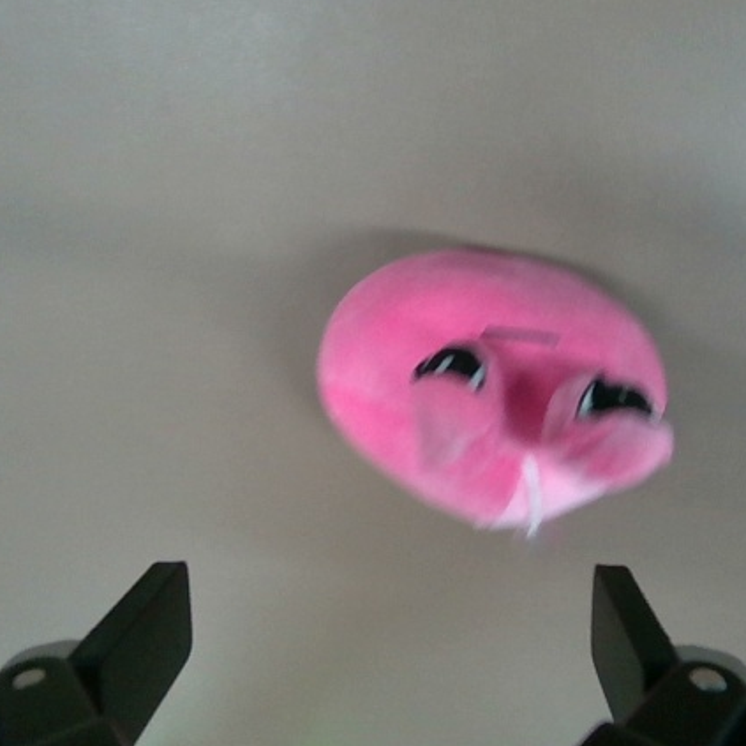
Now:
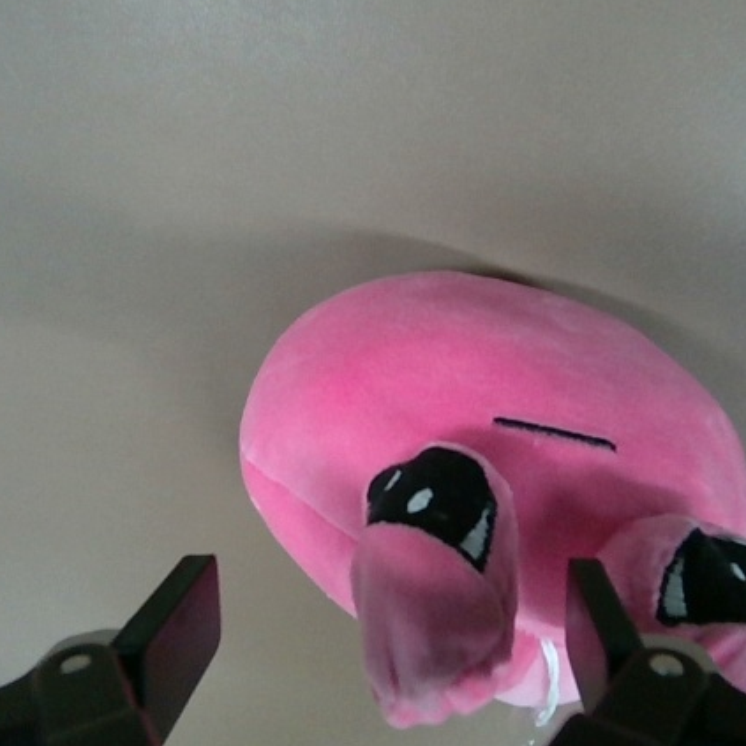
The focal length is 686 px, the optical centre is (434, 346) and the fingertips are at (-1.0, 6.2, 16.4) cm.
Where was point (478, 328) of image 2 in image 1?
[471, 280]
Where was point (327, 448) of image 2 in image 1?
[384, 360]
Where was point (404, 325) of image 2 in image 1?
[424, 282]
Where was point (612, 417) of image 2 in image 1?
[554, 324]
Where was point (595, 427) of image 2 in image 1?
[543, 331]
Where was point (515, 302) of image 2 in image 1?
[494, 262]
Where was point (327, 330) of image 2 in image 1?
[373, 292]
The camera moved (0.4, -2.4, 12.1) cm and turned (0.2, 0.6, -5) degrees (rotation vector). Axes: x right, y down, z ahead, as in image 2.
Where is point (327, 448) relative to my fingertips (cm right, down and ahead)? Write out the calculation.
Match in image 1: (384, 360)
Lens distortion: small
Without the rotation = (384, 360) rotated by (-0.2, -0.6, 5) degrees = (376, 358)
Parallax in y = 358 - 448 = -90 px
Pixels from centre = 358 - 346 = 12 px
Depth = (focal length · move down - pixels from centre · move ahead) / parallax = (686 · (-2.4) - 12 · 12.1) / (-90) = (-1646.4 - 145.2) / (-90) = -1791.6 / (-90) = 19.9 cm
Right of the camera = (x - centre x) · depth / focal length = (327 - 434) · 19.9 / 686 = -3.1 cm
Down from the camera = (y - centre y) · depth / focal length = (448 - 346) · 19.9 / 686 = 3.0 cm
Offset = (right, down, depth) - fingertips = (-3.1, 3.0, 19.9) - (-1.0, 6.2, 16.4) = (-2.1, -3.2, 3.5) cm
Would the fingertips close on that exact spot? no
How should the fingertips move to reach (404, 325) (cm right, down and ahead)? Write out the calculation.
Match in image 1: (424, 282)
Lens distortion: small
Without the rotation = (424, 282) rotated by (-0.2, -0.6, 5) degrees = (422, 283)
Parallax in y = 283 - 325 = -42 px
Pixels from centre = 283 - 346 = -63 px
Depth = (focal length · move down - pixels from centre · move ahead) / parallax = (686 · (-2.4) - (-63) · 12.1) / (-42) = (-1646.4 - (-762.3)) / (-42) = -884.1 / (-42) = 21.1 cm
Right of the camera = (x - centre x) · depth / focal length = (404 - 434) · 21.1 / 686 = -0.9 cm
Down from the camera = (y - centre y) · depth / focal length = (325 - 346) · 21.1 / 686 = -0.6 cm
Offset = (right, down, depth) - fingertips = (-0.9, -0.6, 21.1) - (-1.0, 6.2, 16.4) = (0.1, -6.8, 4.7) cm
Would the fingertips close on that exact spot? no
